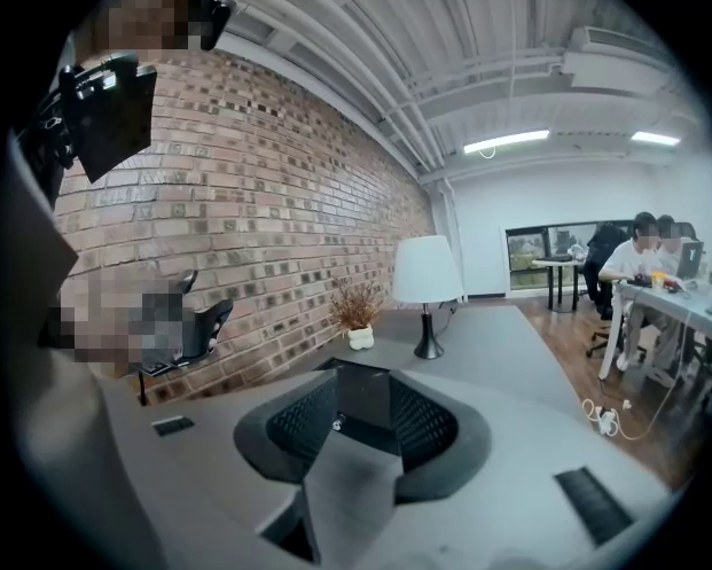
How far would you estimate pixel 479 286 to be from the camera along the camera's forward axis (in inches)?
118.08

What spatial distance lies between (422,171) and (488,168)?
1.16 metres

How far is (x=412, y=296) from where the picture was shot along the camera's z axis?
16.96 inches

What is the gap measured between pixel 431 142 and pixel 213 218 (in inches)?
102.37

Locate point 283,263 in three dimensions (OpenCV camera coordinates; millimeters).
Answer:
(-314, -94, 717)

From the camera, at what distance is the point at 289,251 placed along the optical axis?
2.431 ft

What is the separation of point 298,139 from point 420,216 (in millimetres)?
2204

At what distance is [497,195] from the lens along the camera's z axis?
2372 millimetres

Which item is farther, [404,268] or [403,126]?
[403,126]

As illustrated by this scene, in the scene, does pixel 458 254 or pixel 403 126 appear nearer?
pixel 403 126

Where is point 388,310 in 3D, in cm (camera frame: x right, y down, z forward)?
(21.0, 16.6, 110.8)

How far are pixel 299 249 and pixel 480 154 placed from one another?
3.24 meters

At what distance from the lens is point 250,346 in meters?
0.57

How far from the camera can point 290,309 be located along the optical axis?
0.73m

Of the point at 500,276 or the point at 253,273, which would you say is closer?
the point at 253,273

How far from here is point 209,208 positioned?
473mm

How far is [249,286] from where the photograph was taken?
23.33 inches
